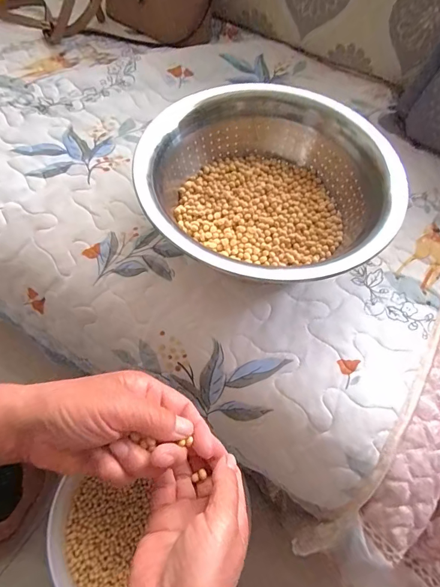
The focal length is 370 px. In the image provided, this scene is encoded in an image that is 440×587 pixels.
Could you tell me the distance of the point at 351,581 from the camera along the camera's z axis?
387mm

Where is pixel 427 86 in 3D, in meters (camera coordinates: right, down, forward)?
(0.296, -0.295, 0.527)

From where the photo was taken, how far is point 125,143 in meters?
0.483

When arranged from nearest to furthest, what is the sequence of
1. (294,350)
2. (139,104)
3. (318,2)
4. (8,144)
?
1. (294,350)
2. (8,144)
3. (139,104)
4. (318,2)

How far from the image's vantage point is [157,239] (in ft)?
1.364

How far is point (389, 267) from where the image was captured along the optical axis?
0.423m

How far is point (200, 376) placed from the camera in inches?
14.86

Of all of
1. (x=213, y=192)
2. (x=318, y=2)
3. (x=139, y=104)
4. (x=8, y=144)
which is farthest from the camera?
(x=318, y=2)

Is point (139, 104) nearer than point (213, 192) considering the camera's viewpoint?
No

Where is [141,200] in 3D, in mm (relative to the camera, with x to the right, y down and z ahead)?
(-71, -84, 334)

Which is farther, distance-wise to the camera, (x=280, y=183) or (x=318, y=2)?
(x=318, y=2)

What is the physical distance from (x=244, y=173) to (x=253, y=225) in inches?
3.27

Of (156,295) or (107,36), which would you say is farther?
(107,36)

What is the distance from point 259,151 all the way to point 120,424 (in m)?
0.362

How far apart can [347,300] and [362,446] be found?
0.474 feet

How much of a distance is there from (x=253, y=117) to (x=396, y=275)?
0.247m

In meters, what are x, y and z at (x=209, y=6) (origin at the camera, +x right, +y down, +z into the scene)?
(-0.018, -0.498, 0.640)

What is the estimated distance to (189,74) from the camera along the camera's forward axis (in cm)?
57.4

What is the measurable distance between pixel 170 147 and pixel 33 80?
0.295 m

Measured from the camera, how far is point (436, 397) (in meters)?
0.364

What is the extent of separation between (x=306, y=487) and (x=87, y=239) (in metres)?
0.355

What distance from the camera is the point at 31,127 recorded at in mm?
490

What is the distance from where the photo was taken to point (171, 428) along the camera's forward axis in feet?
0.855
